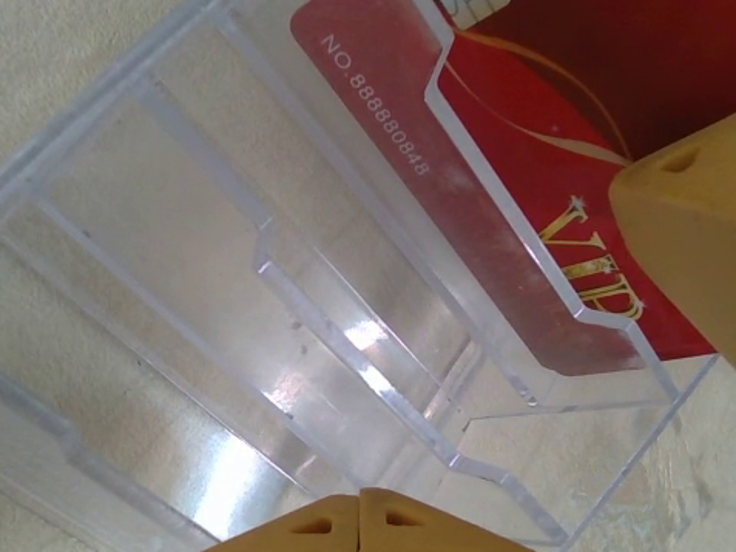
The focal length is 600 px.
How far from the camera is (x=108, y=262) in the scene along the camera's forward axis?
109mm

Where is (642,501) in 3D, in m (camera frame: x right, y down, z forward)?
(0.095, 0.078, 0.207)

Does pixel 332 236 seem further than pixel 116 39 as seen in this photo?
Yes

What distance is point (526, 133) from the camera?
0.093 metres

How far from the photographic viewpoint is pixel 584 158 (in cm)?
9.1

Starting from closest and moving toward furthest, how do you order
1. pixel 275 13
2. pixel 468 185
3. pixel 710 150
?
pixel 710 150 → pixel 468 185 → pixel 275 13

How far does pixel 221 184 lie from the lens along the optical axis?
12.1 centimetres

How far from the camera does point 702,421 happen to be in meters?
0.227

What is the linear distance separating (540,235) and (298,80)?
0.063 m

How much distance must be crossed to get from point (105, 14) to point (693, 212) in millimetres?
101

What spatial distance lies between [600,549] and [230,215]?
16.3 centimetres

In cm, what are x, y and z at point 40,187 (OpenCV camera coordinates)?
(-5.7, -1.5, 10.3)

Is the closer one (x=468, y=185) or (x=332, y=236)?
(x=468, y=185)

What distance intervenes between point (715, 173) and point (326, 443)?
0.097 metres

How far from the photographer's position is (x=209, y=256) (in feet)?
0.394

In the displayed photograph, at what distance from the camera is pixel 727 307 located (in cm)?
7.0

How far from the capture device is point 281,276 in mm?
129

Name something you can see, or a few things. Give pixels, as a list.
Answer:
- clear plastic case (218,287)
